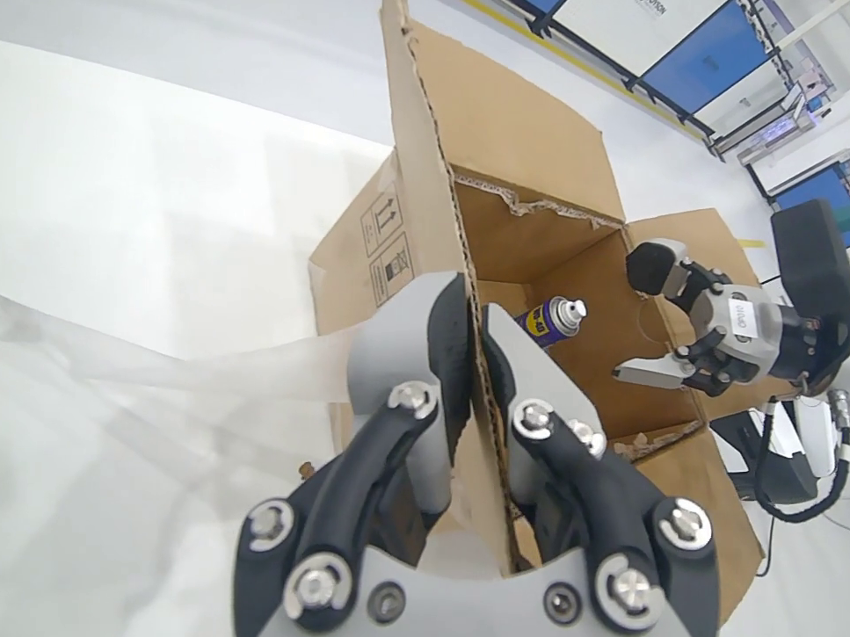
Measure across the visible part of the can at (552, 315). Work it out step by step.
Real span ≈ 4.4 cm
Edges: (545, 302), (565, 340)
Span in the image = √((565 − 545)² + (340 − 302)²) = 43 px
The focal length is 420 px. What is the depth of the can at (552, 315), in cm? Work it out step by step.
Depth = focal length × real span ÷ span in the image = 420 × 4.4 ÷ 43 = 43.0 cm
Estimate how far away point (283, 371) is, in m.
0.325
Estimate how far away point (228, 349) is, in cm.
31.3
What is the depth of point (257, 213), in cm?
37.0
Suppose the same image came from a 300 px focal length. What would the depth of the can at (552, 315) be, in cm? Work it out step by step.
Depth = focal length × real span ÷ span in the image = 300 × 4.4 ÷ 43 = 30.7 cm
